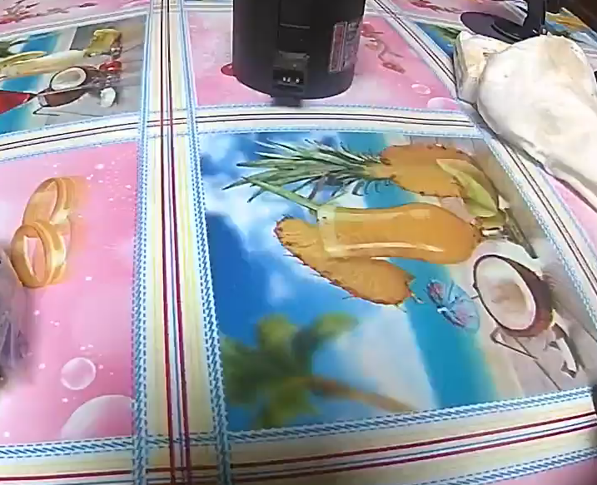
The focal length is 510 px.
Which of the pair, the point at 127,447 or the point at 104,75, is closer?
the point at 127,447

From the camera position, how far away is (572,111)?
0.700ft

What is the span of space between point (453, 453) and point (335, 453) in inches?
1.27

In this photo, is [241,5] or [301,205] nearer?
[301,205]

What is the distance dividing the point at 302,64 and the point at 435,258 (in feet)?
0.333

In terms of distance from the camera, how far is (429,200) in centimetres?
19.1

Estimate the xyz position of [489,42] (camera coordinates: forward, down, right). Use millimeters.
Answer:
(270, -120, 112)

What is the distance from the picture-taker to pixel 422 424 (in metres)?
0.126

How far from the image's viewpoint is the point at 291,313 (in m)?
0.146

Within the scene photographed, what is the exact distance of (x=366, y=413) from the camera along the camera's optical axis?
0.127 meters

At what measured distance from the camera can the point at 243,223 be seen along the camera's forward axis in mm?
170

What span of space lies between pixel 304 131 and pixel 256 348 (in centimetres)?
10.7

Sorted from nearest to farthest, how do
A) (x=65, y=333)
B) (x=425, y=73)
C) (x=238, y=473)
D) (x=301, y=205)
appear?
(x=238, y=473) → (x=65, y=333) → (x=301, y=205) → (x=425, y=73)

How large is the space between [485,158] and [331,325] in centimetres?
12.1

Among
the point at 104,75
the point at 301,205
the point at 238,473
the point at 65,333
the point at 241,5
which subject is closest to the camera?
the point at 238,473

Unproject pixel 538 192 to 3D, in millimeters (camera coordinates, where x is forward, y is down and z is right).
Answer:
(207, -26, 105)

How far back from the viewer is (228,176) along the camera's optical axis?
0.611 ft

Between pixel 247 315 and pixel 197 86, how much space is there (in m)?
0.133

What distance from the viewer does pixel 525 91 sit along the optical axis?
215 millimetres

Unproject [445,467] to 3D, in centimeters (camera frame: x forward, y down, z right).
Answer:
(11.8, 5.5, 3.9)

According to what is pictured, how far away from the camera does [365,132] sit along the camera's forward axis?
0.712 feet

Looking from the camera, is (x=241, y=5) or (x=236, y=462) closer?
(x=236, y=462)

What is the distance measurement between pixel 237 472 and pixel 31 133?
0.172 metres
